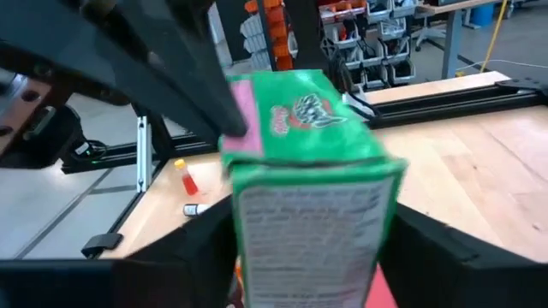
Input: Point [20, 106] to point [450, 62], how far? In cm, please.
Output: 282.7 cm
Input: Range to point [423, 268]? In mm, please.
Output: 69 mm
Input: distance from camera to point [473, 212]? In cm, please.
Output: 32.6 cm
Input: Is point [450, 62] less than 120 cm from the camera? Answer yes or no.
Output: no
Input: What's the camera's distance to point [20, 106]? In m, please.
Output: 0.113 m
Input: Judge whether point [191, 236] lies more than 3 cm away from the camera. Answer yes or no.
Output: yes
